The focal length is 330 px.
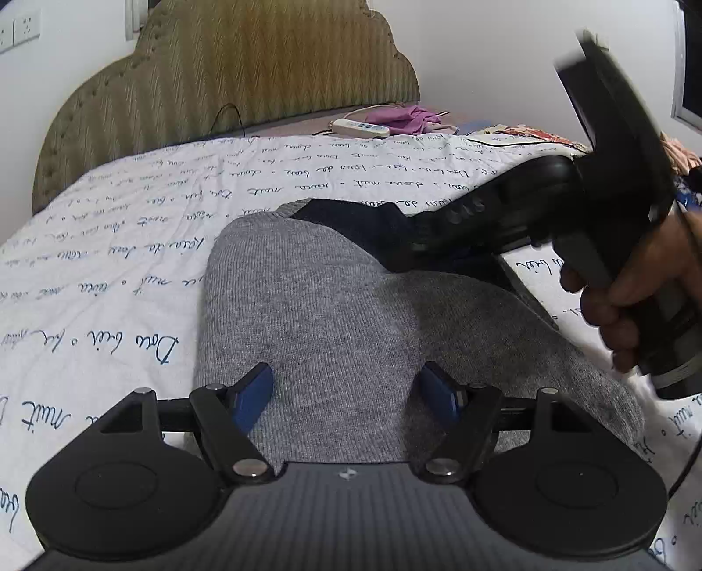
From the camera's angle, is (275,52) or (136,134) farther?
(275,52)

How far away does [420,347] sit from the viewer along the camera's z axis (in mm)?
151

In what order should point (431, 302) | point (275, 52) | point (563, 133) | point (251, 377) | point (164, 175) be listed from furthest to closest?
1. point (563, 133)
2. point (275, 52)
3. point (164, 175)
4. point (431, 302)
5. point (251, 377)

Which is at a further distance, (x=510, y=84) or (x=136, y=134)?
(x=510, y=84)

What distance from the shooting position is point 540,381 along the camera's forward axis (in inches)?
5.28

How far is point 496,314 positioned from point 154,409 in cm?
15.5

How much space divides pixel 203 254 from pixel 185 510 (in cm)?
25.8

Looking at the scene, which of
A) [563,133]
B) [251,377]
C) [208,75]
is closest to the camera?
[251,377]

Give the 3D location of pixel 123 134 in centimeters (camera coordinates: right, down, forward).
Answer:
(-61.8, -44.1, 66.4)

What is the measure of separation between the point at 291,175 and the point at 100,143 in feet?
2.146

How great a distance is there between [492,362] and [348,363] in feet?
0.224

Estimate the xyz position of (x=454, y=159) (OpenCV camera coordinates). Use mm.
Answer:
(186, -239, 523)

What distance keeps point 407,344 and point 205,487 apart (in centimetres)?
11.6

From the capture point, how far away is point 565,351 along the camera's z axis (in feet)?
0.459

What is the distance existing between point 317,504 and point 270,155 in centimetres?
55.5

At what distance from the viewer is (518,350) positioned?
5.68 inches

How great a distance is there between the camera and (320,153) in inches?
20.45

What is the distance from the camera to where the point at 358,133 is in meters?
0.845

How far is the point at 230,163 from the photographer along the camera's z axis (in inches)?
19.18

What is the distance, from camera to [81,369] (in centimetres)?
15.8

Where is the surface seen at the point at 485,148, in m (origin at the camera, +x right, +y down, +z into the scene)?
(0.293, -0.315, 0.613)

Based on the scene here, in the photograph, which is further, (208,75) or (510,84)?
(510,84)

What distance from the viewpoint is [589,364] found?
0.134m
